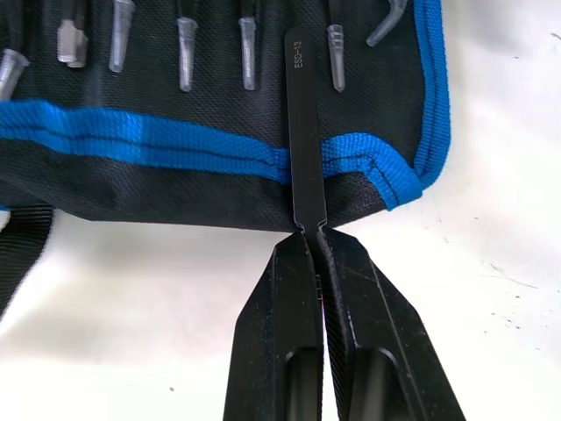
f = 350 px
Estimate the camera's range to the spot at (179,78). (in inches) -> It's about 4.4 inches away.
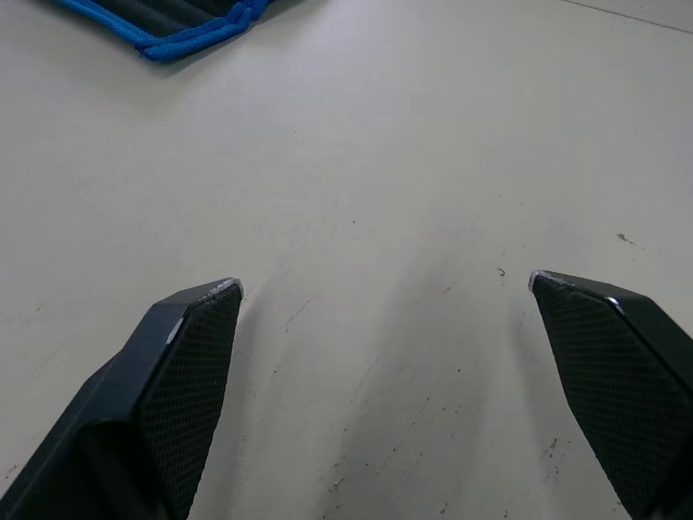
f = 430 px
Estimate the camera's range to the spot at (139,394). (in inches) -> It's about 2.3 inches away.
